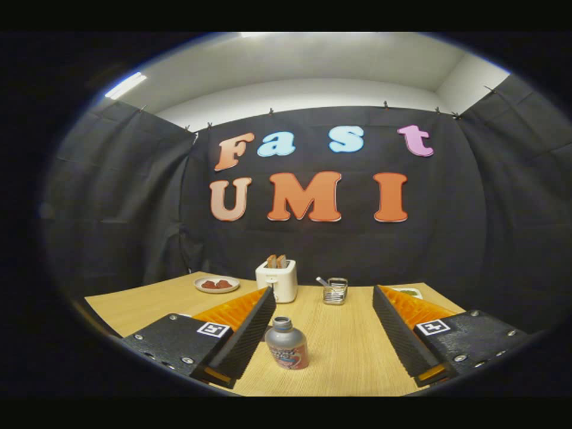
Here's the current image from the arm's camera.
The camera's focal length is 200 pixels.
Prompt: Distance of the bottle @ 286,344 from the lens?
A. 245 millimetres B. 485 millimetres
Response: A

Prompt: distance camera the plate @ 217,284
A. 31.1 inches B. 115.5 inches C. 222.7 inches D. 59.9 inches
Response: A

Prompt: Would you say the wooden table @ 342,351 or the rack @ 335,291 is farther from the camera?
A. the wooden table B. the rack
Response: B

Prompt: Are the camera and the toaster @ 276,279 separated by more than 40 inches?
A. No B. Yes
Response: A

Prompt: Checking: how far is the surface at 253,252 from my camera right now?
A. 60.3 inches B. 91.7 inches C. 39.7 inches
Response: C

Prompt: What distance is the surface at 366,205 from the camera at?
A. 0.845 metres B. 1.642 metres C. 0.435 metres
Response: A

